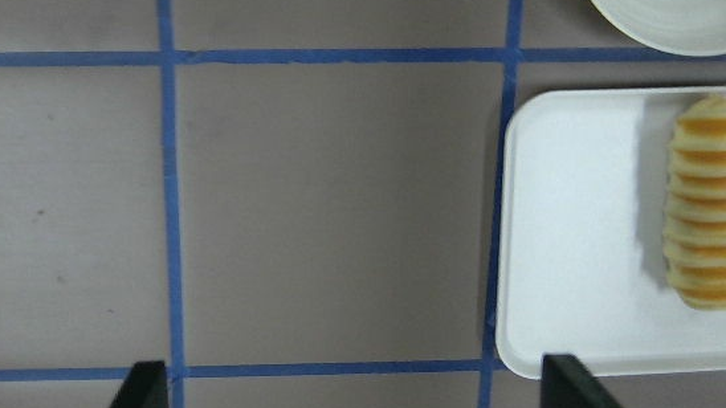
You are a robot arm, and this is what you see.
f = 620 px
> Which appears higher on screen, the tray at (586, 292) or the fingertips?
the tray at (586, 292)
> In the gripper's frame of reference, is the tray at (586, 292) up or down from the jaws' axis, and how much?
8.4 cm down
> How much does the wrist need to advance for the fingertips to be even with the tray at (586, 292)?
30.0 cm
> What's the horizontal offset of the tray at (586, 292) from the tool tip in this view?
20.1 cm to the right
